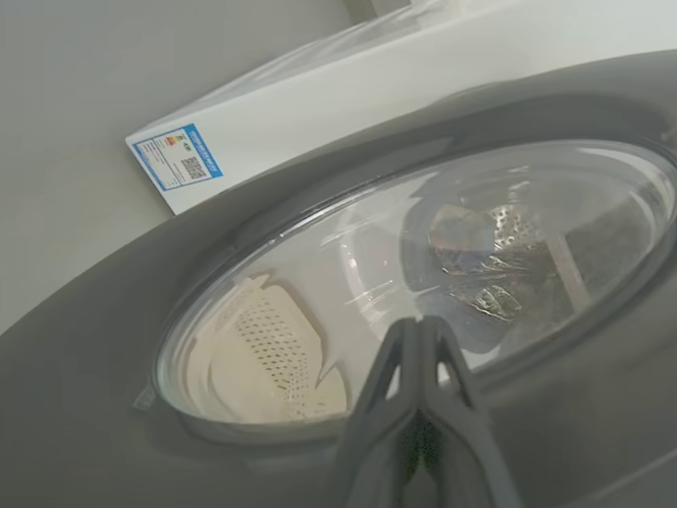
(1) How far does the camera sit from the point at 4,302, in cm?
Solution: approximately 55.7 cm
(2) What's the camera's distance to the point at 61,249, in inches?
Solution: approximately 24.0 in
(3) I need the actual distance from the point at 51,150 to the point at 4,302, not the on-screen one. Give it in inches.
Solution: approximately 6.9 in
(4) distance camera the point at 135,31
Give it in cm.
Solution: approximately 71.9 cm
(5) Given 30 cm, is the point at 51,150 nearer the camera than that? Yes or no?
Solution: no
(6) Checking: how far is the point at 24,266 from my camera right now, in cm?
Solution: approximately 57.6 cm
